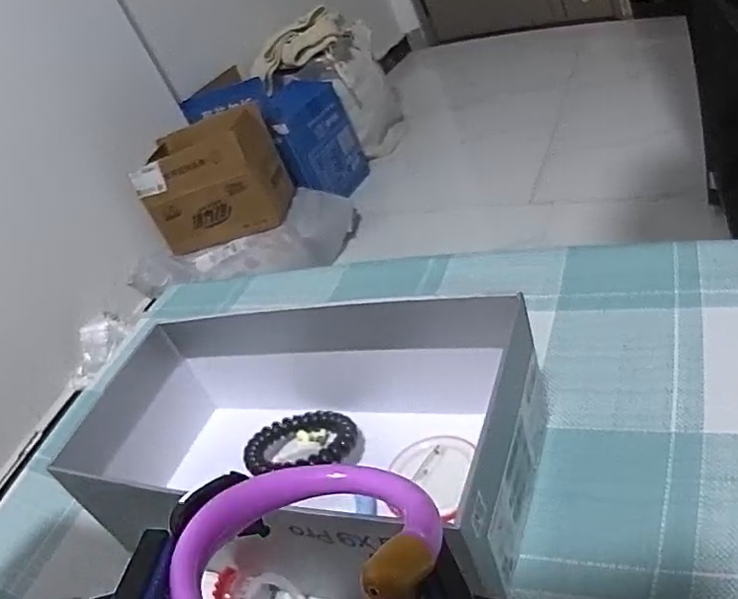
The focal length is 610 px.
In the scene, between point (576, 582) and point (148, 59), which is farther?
point (148, 59)

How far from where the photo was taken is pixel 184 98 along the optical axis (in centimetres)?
139.2

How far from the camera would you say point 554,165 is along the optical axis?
4.257 feet

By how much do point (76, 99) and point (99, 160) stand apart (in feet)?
0.473

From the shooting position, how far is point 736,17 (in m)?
0.325

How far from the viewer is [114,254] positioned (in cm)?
120.5

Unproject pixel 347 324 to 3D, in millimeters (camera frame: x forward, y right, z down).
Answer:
(251, -9, 10)

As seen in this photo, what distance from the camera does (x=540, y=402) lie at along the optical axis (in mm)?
224

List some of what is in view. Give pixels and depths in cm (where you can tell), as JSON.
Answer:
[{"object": "grey open box", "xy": [122, 483], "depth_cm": 20.1}, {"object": "black bead bracelet", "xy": [305, 446]}, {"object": "purple bangle", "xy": [310, 572]}]

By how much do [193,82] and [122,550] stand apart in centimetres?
137.5

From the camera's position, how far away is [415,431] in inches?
10.03

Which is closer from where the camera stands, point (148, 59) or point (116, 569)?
point (116, 569)

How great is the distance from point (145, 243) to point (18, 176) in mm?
342

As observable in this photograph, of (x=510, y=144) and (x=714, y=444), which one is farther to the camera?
(x=510, y=144)

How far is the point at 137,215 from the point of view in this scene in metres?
1.256

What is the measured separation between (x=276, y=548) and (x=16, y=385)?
1022 mm

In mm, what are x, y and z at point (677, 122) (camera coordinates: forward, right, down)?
(1296, 743, -445)

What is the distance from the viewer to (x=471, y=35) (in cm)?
238.5
